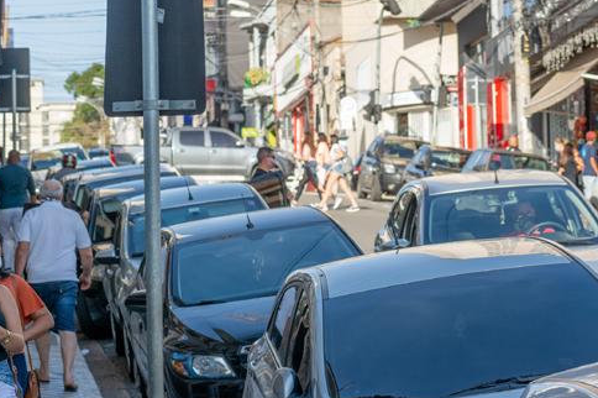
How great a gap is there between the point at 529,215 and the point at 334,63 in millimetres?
64226

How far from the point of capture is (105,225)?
19.9 meters

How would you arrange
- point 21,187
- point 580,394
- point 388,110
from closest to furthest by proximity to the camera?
point 580,394 < point 21,187 < point 388,110

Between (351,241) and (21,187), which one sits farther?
(21,187)

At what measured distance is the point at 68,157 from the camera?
35.5 m

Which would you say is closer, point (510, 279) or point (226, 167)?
point (510, 279)

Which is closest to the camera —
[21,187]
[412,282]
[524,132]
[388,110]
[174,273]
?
[412,282]

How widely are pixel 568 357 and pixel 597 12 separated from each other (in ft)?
106

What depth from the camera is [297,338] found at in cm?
752

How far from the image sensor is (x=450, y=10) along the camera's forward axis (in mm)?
60574

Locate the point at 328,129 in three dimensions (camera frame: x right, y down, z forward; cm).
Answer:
(142, -342, 7735)

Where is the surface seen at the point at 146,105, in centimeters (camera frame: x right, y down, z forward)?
(-62, -38, 640)

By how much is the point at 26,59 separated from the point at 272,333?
28862mm

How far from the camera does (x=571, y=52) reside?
41300mm

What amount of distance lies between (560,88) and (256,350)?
33149mm

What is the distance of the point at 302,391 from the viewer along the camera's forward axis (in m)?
6.90

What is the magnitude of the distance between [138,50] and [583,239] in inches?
294

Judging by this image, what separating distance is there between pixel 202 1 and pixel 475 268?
194 centimetres

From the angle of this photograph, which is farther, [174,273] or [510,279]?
[174,273]

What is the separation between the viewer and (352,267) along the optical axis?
305 inches

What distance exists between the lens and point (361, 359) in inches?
272

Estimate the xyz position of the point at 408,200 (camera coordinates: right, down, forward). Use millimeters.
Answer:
(990, 17, 14313)

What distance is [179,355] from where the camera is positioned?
10348 millimetres
